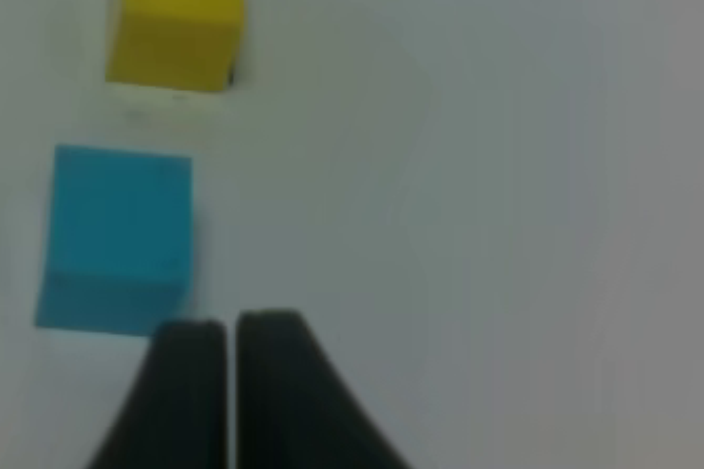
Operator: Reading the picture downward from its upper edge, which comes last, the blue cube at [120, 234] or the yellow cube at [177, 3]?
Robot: the blue cube
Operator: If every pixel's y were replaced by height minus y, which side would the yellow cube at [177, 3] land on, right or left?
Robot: left
